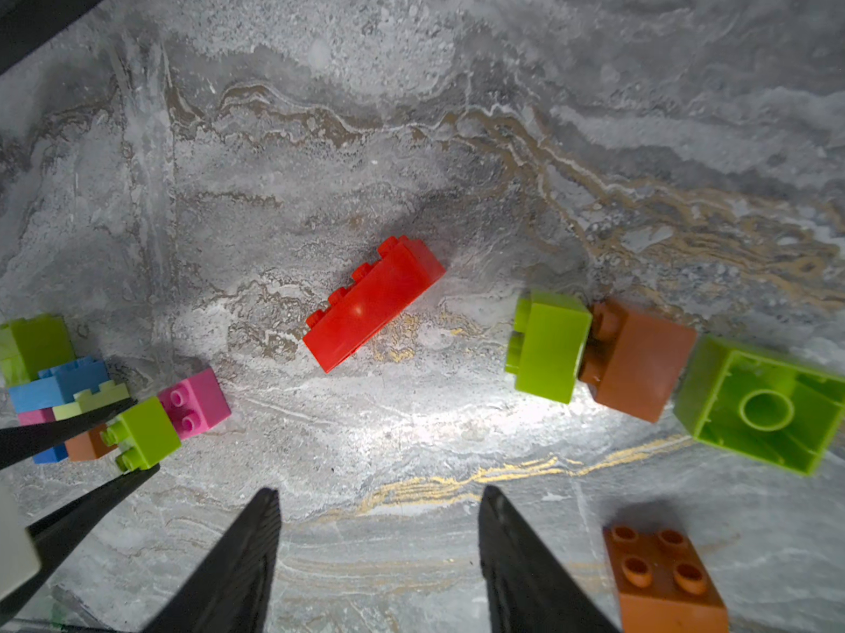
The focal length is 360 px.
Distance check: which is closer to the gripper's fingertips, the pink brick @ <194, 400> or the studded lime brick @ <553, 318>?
studded lime brick

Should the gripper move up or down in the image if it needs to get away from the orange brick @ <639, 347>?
down

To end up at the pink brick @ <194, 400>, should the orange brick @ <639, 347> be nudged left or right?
left

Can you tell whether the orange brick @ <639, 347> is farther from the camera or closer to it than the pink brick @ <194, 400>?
closer

